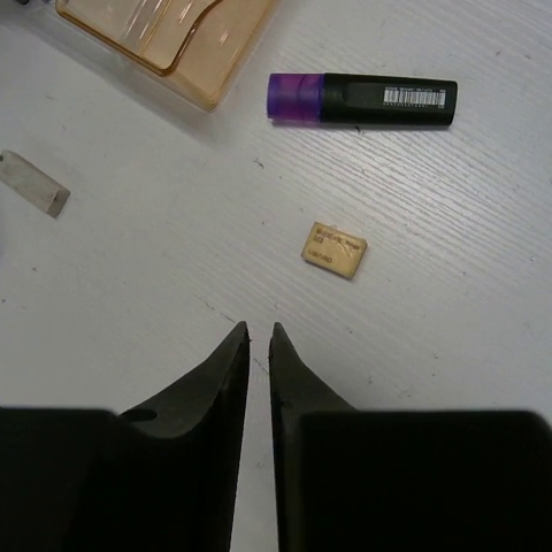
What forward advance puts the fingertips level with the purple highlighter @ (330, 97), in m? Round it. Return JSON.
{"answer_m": 0.16}
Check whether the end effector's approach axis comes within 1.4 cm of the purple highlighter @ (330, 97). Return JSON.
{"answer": false}
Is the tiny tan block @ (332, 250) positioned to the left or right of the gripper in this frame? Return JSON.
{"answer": "right"}
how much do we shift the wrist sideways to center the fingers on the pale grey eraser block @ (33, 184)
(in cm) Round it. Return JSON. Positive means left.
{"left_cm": 16}
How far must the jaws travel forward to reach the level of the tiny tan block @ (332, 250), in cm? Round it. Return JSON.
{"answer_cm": 10}
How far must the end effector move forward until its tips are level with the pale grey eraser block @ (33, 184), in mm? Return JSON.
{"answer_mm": 160}
